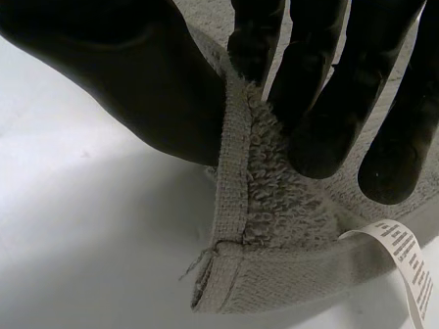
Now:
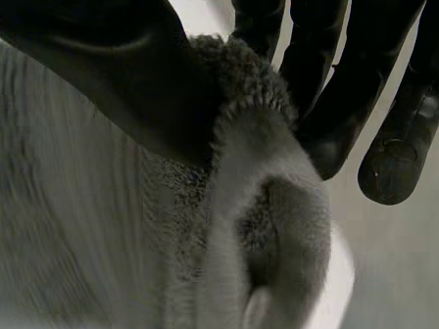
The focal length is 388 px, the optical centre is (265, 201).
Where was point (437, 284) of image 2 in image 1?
out of view
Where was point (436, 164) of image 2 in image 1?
out of view
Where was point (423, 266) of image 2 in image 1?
out of view
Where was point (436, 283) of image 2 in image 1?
out of view
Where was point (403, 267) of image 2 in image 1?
out of view
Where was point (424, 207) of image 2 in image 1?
out of view
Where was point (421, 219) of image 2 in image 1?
out of view
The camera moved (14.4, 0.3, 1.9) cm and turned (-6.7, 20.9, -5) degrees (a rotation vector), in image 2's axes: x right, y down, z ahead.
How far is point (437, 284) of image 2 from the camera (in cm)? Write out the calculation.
Same point in image 1: out of view, so can't triangulate
Estimated depth: about 65.3 cm
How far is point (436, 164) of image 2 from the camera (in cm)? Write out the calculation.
Same point in image 1: out of view, so can't triangulate
Estimated depth: about 59.7 cm
